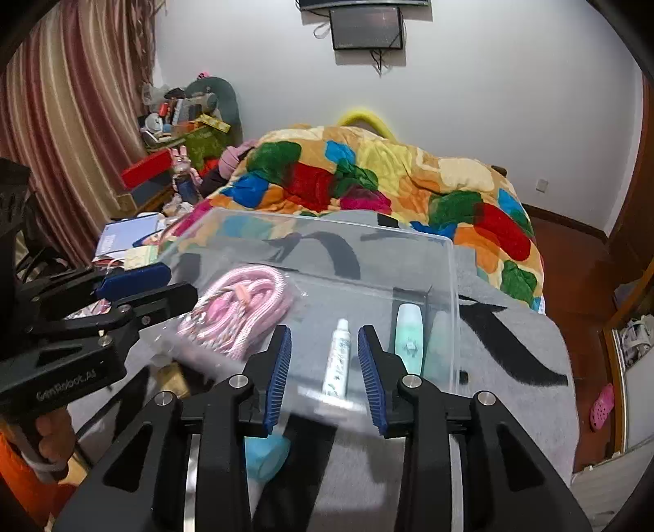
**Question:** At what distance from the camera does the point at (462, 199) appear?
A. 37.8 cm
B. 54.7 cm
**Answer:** B

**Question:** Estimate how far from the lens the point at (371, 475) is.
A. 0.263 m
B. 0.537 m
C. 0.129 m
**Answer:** C

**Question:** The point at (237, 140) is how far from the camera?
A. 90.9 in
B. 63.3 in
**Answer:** B

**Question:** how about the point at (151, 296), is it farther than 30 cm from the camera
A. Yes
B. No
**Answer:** B

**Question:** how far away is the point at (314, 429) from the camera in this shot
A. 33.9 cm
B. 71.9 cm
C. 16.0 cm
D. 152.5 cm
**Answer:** C

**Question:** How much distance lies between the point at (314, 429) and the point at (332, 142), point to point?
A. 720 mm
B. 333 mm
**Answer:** A

